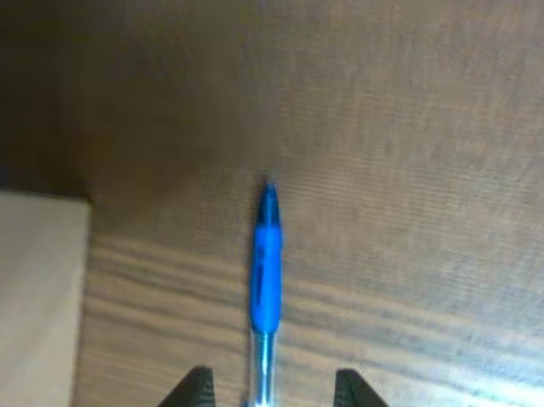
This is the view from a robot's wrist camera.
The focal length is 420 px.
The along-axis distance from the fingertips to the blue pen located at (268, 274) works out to 2.7 in.
